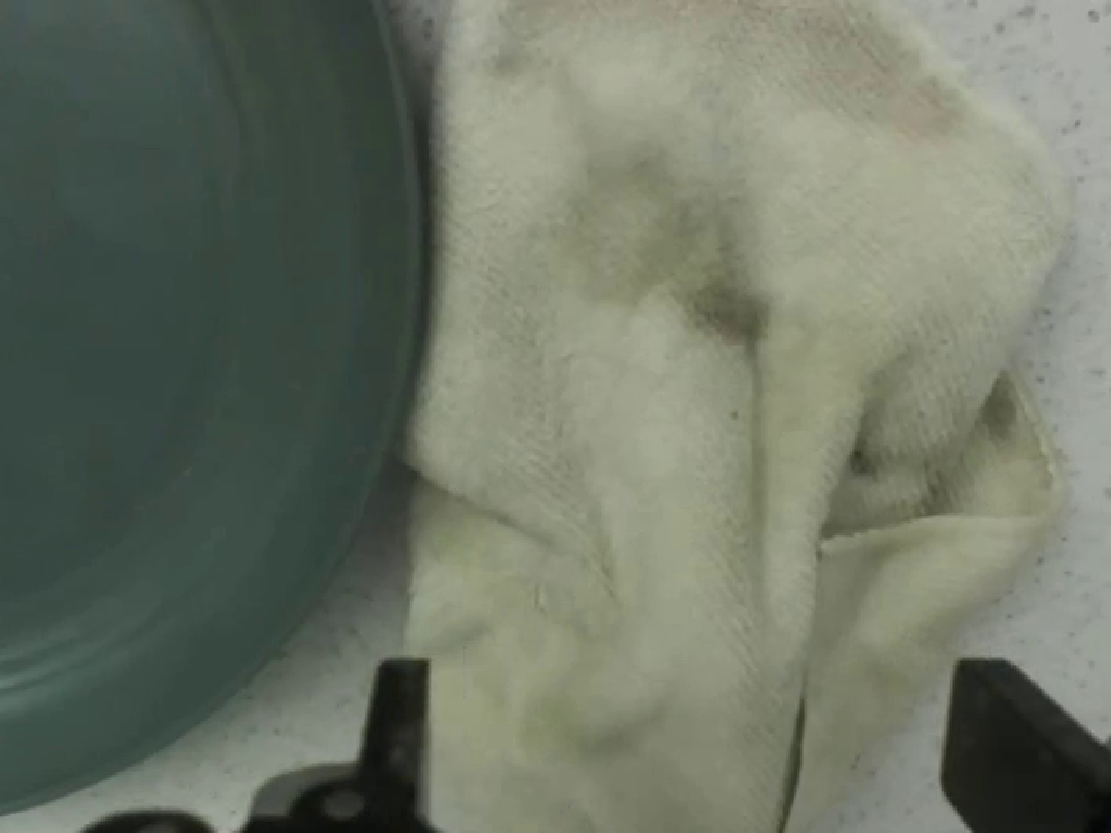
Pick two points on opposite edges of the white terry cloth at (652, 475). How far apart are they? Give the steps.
True size ≈ 13.6 cm
Edge pixels: (415, 469), (1058, 487)
Size in pixels = √((1058 − 415)² + (487 − 469)²) = 643 px
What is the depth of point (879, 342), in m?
0.208
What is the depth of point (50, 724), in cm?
25.3
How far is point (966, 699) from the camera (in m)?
0.158
